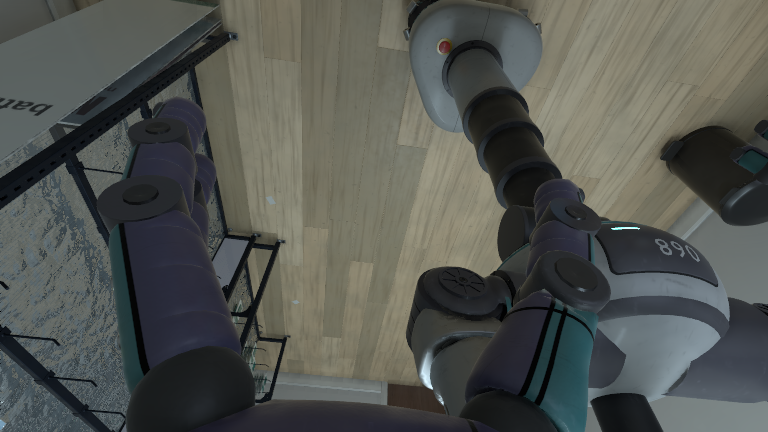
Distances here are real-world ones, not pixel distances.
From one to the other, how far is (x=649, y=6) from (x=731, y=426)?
1698 millimetres

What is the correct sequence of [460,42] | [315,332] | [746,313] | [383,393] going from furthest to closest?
[383,393] > [315,332] > [460,42] > [746,313]

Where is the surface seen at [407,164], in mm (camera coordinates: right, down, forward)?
(110, -241, 1620)

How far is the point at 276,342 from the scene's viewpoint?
102.09 inches

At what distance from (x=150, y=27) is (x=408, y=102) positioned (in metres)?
0.89

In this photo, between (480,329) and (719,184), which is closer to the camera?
(480,329)

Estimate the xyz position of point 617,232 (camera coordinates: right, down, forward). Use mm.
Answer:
(235, 17, 349)

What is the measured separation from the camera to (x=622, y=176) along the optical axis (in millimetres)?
1631

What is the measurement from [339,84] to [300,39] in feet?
0.69

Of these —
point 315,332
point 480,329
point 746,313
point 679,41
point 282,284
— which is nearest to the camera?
point 480,329

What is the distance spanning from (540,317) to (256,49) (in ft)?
4.91

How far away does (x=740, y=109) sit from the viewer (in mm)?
1407

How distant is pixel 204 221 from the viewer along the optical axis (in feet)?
0.26

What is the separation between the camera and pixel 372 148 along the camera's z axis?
1.57m

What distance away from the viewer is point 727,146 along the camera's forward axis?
134.6cm

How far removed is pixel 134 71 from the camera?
89.7 cm

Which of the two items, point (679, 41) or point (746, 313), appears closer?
point (746, 313)

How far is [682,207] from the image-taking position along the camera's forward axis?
5.712ft

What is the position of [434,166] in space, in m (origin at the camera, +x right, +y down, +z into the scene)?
(0.237, -0.232, 1.623)

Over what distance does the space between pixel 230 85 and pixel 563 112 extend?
136.8 centimetres

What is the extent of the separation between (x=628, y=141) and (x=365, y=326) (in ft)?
6.36

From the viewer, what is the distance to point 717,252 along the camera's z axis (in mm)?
1584

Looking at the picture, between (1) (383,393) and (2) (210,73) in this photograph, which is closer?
(2) (210,73)
